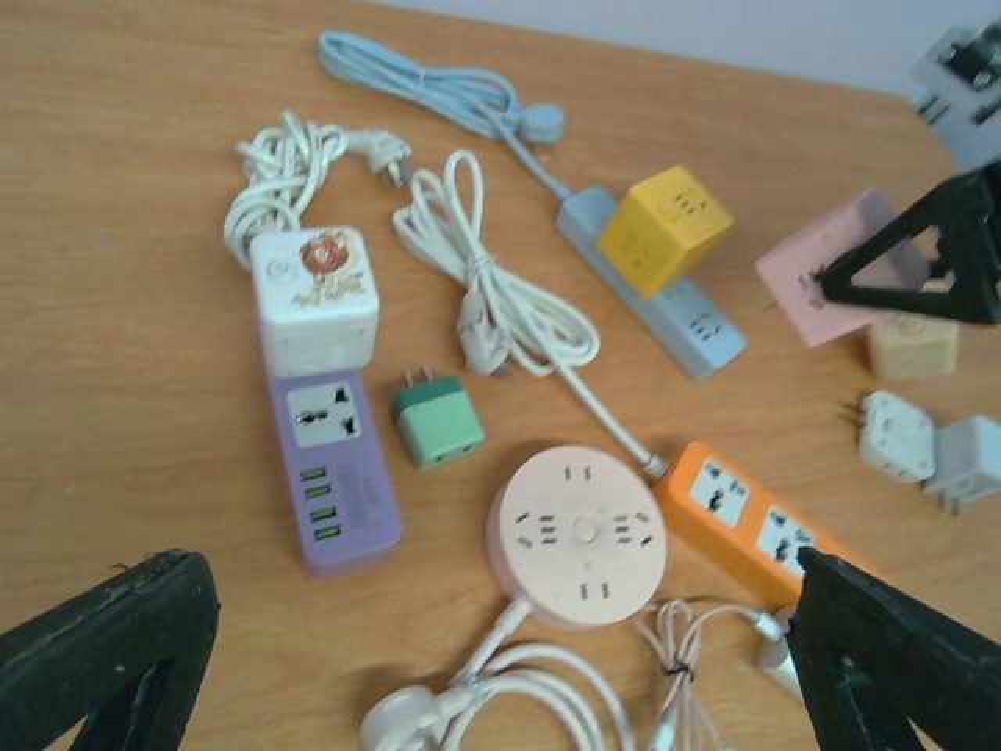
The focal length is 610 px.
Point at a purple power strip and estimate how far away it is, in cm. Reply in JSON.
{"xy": [349, 524], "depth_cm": 30.5}
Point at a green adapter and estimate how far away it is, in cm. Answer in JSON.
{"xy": [435, 418], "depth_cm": 35.2}
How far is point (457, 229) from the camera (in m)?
0.419
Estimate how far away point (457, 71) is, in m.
0.508
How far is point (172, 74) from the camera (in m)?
0.458
